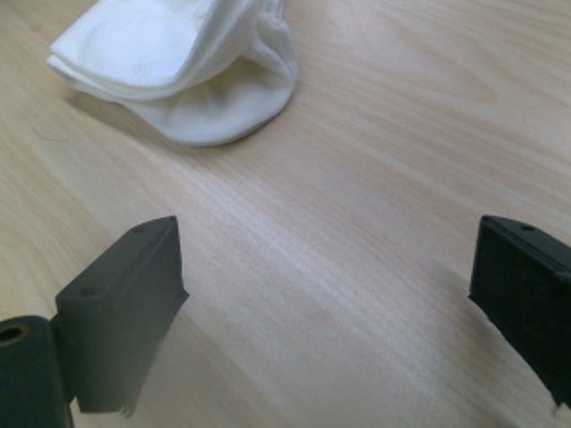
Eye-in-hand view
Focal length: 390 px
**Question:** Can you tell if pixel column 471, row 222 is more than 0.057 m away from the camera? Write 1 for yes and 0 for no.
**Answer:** 1

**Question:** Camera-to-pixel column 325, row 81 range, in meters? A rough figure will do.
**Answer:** 0.16 m.

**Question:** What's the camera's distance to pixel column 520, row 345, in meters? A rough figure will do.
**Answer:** 0.08 m.

